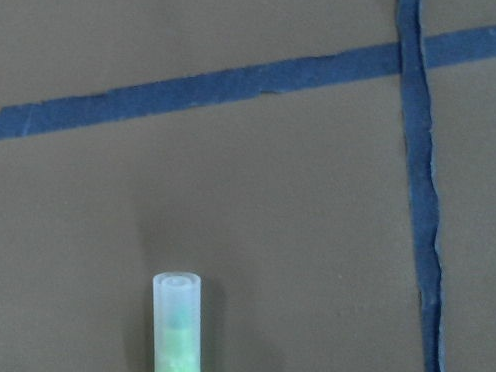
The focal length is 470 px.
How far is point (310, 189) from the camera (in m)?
0.158
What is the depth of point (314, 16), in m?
0.148
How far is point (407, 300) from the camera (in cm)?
16.6
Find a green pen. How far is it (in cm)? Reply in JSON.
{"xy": [176, 290], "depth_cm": 15.0}
